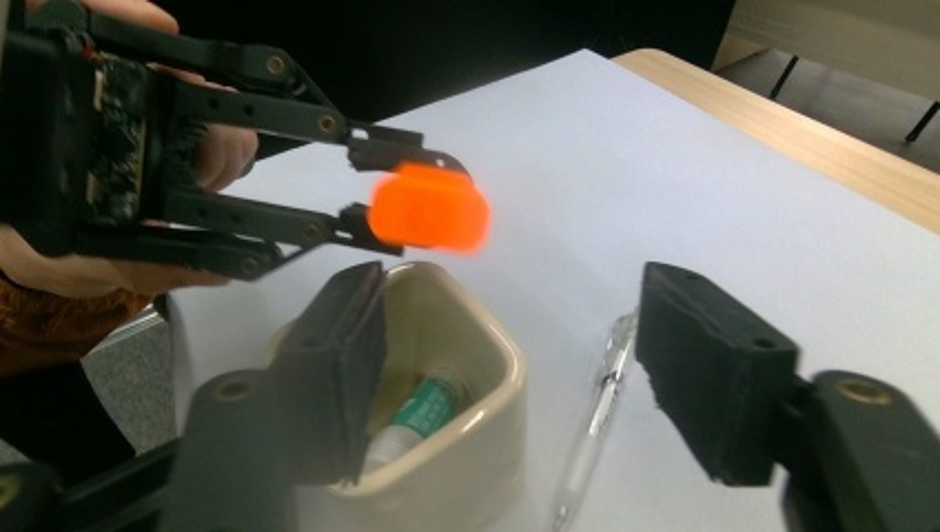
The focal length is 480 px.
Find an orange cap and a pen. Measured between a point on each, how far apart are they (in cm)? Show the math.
Orange cap: at (428, 211), depth ≈ 14.7 cm
Pen: at (612, 375), depth ≈ 27.3 cm
Offset in the image plane ≈ 12.3 cm
Depth offset = 27.3 − 14.7 = 12.6 cm
Straight-line distance = √(offset in the image plane² + depth offset²) = √(12.3² + 12.6²) = 17.6 cm
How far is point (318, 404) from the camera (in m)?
0.066
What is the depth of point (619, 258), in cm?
34.6
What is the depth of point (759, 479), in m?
0.074
